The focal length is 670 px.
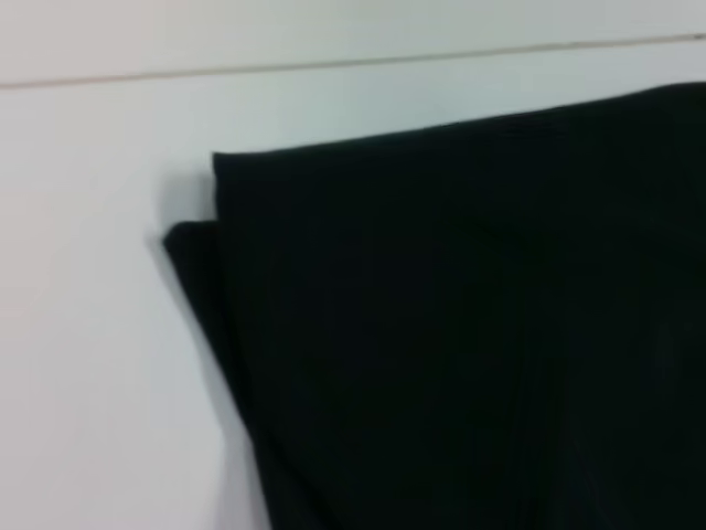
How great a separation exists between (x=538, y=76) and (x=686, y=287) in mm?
146

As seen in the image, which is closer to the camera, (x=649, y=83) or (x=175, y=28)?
(x=175, y=28)

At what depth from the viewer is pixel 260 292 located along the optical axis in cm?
25.3

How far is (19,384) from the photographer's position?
21.8 cm

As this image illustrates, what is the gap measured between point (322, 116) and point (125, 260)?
122mm

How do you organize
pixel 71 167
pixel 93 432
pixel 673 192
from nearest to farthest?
pixel 93 432 < pixel 71 167 < pixel 673 192

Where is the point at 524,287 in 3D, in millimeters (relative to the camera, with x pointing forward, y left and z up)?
(288, -76, -8)

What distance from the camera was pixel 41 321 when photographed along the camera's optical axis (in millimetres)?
232

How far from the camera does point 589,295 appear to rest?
298 millimetres

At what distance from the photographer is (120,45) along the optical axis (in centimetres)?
31.1

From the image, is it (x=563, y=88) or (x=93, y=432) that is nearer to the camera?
(x=93, y=432)

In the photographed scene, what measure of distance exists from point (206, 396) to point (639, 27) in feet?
1.252

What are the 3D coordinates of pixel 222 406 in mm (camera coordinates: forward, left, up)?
(231, 42, -48)

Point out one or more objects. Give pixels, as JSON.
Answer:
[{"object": "shirt", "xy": [462, 330]}]

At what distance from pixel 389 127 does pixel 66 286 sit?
0.552 ft

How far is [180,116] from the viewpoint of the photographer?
299 millimetres

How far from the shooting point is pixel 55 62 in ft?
0.969

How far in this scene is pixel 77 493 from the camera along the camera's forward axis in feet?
0.672
